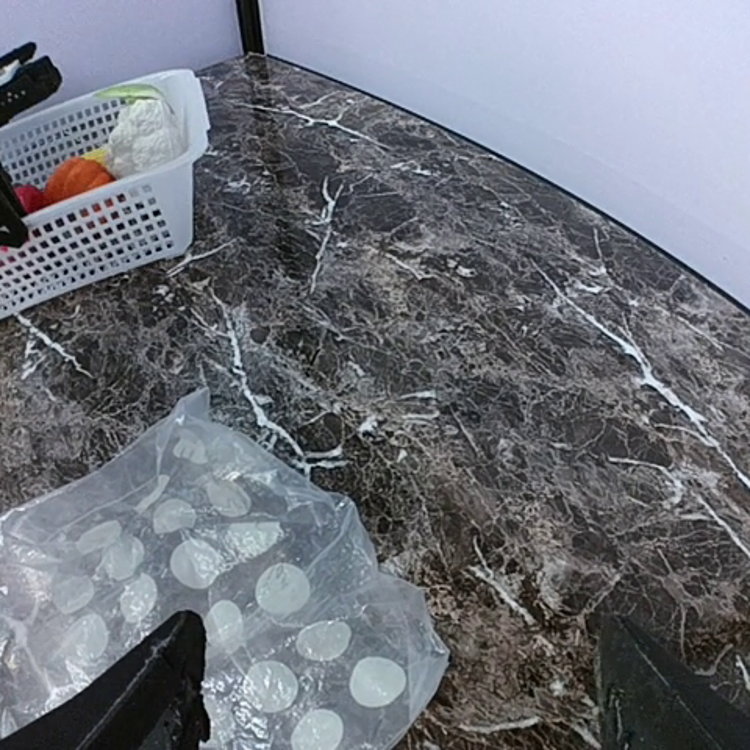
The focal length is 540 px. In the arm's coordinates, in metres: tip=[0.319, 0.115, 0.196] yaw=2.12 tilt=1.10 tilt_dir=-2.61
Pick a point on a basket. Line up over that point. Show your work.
Basket: at (130, 222)
Going straight down, the gripper lands at: (394, 699)
Gap right in the image ≈ -0.223 m
Gap up in the image ≈ 0.327 m
Image right, in the arm's axes = (cos(yaw), sin(yaw)) = (cos(2.12), sin(2.12)) = (-0.522, 0.853)
Image up, in the arm's axes = (-sin(yaw), cos(yaw)) = (-0.853, -0.522)
Move = gap right · image right + gap up · image up = -0.223 · (-0.522, 0.853) + 0.327 · (-0.853, -0.522) = (-0.163, -0.361) m
Target = tip + move = (0.319, 0.115) + (-0.163, -0.361) = (0.156, -0.246) m
Distance to move = √((-0.163)² + (-0.361)²) = 0.396 m
Lined up before moving (within 0.02 m)? 0.396 ≥ 0.02, so no
